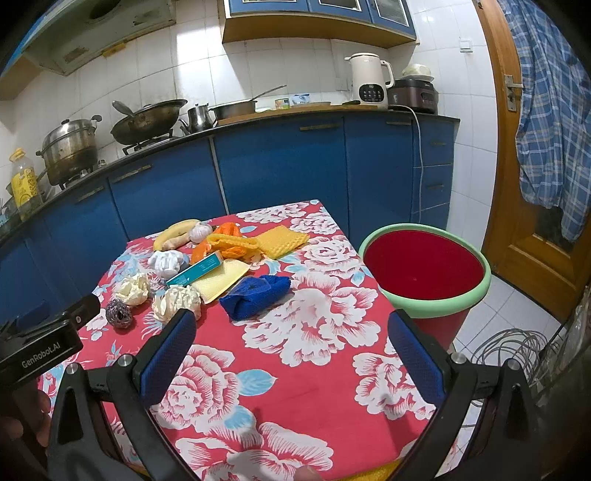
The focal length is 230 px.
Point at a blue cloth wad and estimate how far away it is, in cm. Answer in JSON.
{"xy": [255, 296], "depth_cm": 25.5}
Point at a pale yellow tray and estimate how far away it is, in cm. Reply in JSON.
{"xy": [222, 282], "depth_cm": 30.8}
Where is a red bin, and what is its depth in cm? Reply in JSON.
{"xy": [425, 274], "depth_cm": 45.3}
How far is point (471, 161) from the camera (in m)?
0.899
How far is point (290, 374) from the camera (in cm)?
19.3
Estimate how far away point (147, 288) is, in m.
0.310
